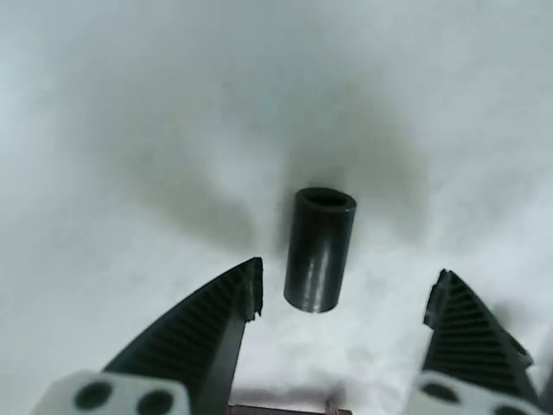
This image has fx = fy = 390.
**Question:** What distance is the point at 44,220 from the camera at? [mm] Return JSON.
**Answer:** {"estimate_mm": 126}

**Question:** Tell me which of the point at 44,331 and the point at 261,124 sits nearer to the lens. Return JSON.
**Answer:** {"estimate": "point at 261,124"}

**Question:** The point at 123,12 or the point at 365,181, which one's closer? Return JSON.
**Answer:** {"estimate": "point at 123,12"}

